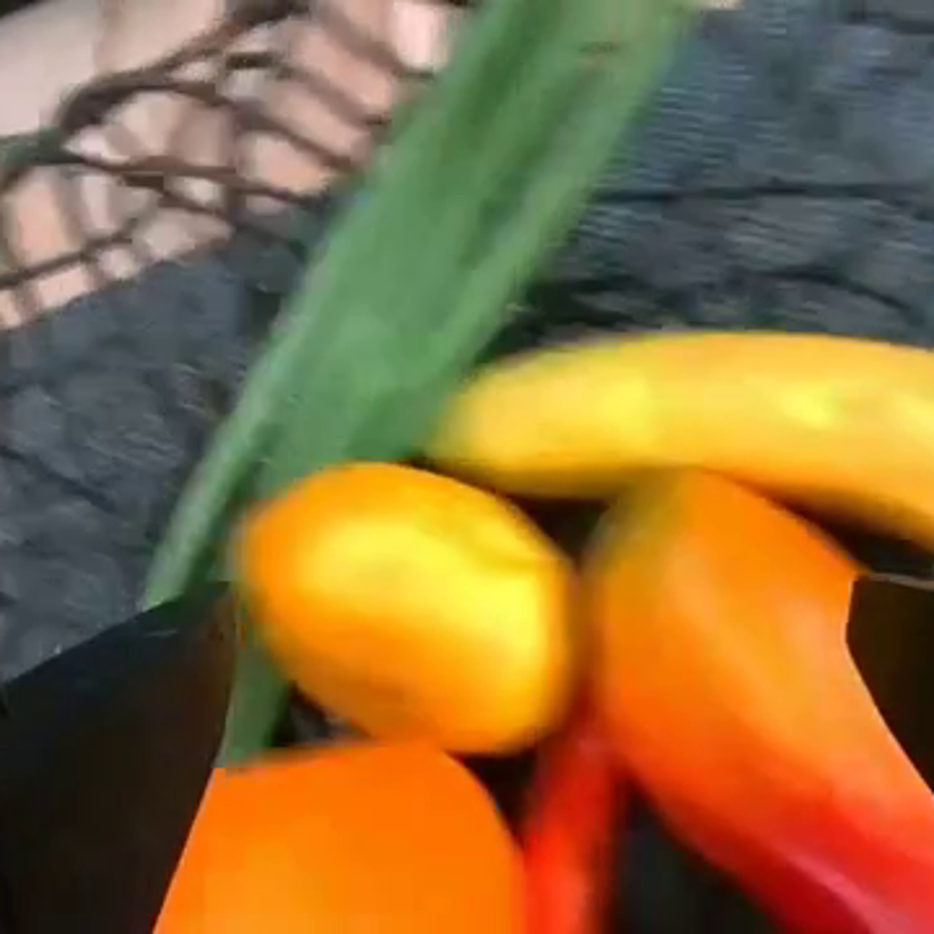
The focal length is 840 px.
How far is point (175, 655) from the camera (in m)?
0.087
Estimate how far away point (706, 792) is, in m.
0.143
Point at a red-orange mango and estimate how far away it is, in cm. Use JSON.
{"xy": [740, 688], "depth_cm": 14.0}
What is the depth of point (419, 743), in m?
0.163
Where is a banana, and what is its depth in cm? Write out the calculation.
Position in the image: (844, 455)
Edge pixels: (861, 521), (895, 345)
Span in pixels = sqrt((895 - 861)^2 + (521 - 345)^2) = 179 px
Actual span: about 3.3 cm
Distance = focal length * actual span / span in pixels = 840 * 3.3 / 179 = 15.5 cm
